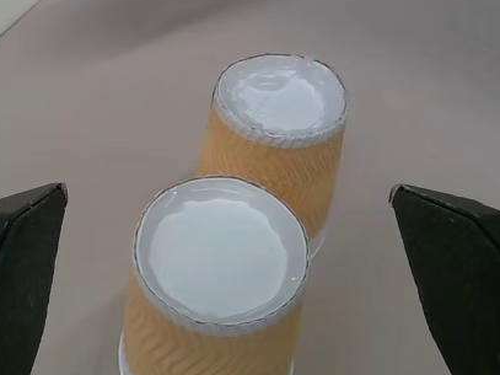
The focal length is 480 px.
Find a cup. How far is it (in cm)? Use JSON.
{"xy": [214, 304], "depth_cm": 13.0}
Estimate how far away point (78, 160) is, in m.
0.273
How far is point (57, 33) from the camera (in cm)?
35.9
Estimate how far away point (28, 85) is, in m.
0.318
